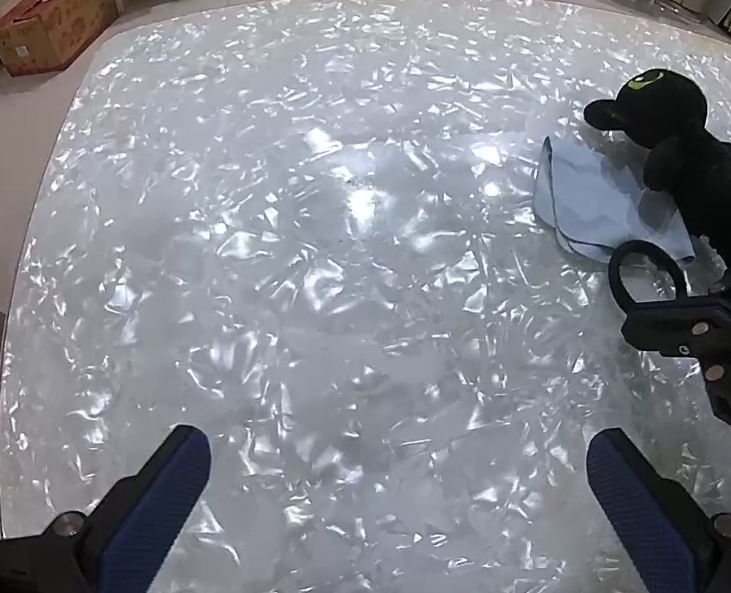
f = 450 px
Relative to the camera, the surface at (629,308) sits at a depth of 19 cm.
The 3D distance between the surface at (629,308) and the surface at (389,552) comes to 16 cm.
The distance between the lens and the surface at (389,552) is 15 cm.
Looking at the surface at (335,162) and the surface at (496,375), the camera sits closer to the surface at (496,375).
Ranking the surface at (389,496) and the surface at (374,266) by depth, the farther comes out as the surface at (374,266).
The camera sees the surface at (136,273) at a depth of 20 cm.
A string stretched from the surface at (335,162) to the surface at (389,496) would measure 17 cm.
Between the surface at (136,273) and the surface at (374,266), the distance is 12 cm.
